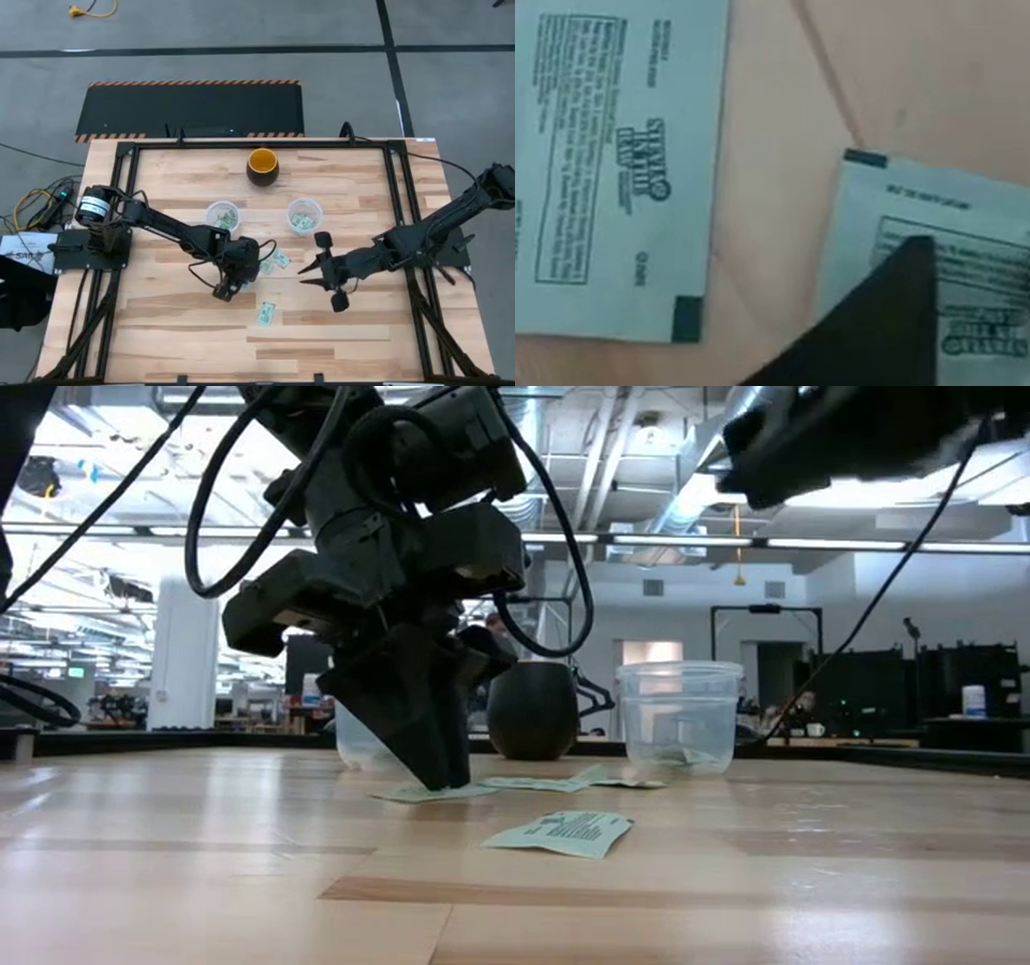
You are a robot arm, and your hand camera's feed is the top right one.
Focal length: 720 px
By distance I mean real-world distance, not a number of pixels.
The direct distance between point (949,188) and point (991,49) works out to twenty-four millimetres.
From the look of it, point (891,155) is one hundred fourteen millimetres from the camera.
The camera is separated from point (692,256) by one hundred eighteen millimetres.
